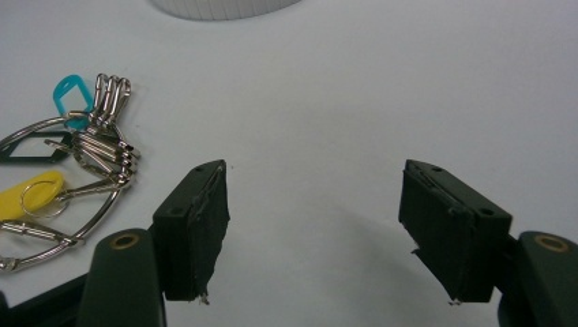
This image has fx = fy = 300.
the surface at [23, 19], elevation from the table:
0.0 in
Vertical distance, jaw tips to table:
1.1 in
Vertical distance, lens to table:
5.0 in
